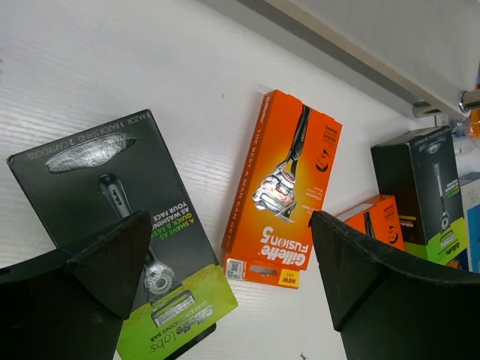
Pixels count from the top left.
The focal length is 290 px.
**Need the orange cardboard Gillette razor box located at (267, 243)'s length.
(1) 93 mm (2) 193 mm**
(2)

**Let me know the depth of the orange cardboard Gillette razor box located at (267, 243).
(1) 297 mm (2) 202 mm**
(1)

